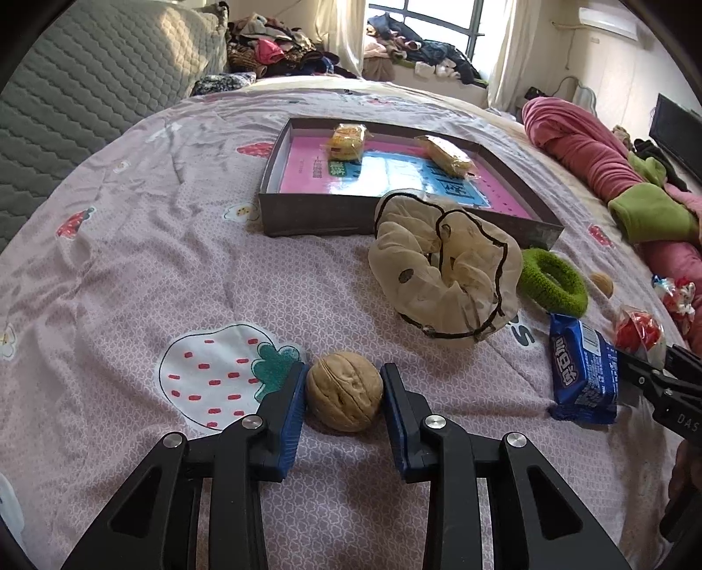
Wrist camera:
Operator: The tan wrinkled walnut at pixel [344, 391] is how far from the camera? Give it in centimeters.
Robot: 10.0 centimeters, roughly.
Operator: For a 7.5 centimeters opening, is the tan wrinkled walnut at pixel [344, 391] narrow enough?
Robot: Yep
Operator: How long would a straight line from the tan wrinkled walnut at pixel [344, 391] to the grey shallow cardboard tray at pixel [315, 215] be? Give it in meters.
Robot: About 0.136 meters apart.
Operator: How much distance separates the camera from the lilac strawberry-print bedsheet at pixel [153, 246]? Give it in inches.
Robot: Roughly 6.4 inches from the viewpoint.
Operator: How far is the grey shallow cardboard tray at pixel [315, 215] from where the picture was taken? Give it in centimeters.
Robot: About 19.1 centimeters from the camera.
